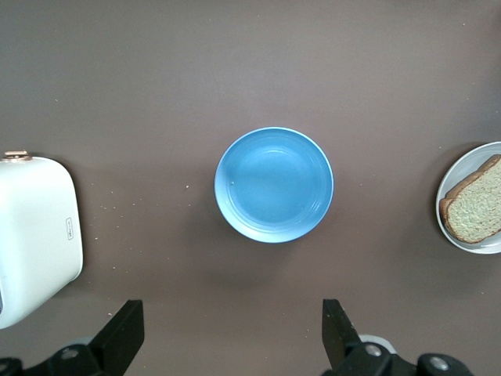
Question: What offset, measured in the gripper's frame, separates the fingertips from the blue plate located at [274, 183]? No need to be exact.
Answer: 5 cm to the right, then 4 cm up, then 37 cm forward

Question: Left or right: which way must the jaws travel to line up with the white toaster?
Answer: left

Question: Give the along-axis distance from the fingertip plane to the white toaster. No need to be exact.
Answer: 27 cm

